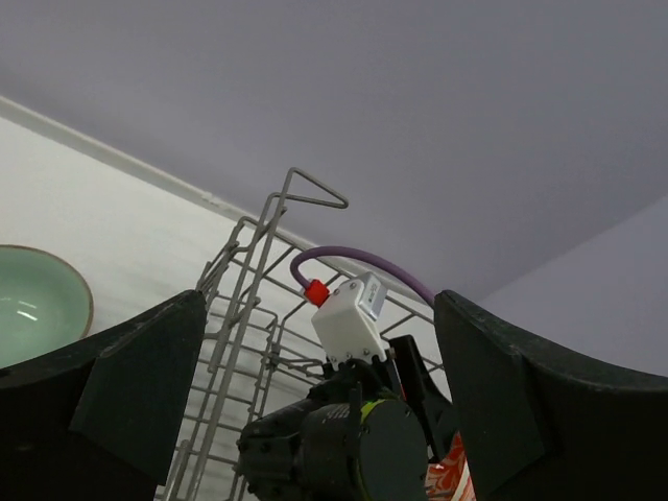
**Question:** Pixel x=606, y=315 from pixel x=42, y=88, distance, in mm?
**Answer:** 816 millimeters

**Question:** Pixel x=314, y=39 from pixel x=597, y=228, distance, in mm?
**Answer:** 527 millimeters

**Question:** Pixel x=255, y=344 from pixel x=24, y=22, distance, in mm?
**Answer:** 423 millimeters

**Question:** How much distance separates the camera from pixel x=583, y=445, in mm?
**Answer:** 63 millimeters

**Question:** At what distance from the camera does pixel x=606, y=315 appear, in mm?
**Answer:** 606 millimeters

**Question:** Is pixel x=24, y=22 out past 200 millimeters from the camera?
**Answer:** yes

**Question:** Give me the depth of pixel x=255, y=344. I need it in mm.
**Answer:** 486 millimeters

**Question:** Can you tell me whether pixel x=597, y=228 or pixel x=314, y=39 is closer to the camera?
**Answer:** pixel x=314, y=39

